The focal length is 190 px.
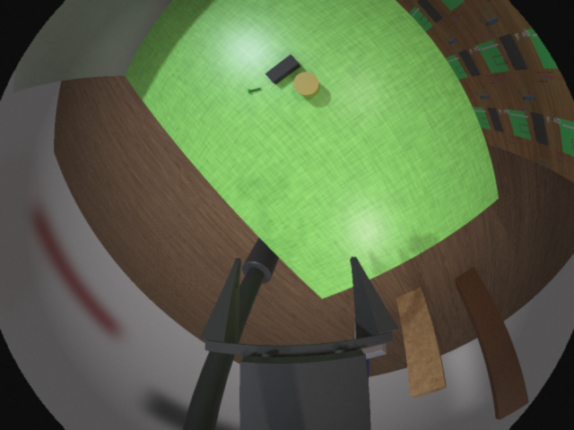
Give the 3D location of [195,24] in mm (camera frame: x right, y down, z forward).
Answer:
(-214, -443, 249)

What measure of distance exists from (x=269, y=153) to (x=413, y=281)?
1.783m

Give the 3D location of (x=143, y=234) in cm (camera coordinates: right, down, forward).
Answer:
(-186.9, 25.0, 199.8)

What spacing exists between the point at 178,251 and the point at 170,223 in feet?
1.248

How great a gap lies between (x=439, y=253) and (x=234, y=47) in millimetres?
1844

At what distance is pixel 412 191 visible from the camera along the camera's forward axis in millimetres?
343

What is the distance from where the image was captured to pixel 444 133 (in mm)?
269

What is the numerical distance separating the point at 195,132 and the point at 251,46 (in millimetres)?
231

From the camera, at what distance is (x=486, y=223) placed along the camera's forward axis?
1.013 meters

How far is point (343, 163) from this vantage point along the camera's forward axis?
1.161 ft

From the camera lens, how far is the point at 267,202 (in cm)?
43.0

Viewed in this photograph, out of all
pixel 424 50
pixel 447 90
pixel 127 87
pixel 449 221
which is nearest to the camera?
pixel 424 50

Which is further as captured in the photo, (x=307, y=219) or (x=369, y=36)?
(x=307, y=219)

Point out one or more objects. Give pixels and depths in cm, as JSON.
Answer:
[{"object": "block", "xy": [282, 69], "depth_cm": 27.1}, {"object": "cylinder", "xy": [307, 84], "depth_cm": 26.5}]

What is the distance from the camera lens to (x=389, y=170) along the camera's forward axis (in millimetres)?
337

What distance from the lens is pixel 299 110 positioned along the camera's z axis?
0.324 m

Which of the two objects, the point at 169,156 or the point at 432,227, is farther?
the point at 169,156

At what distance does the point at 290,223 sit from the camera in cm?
44.4
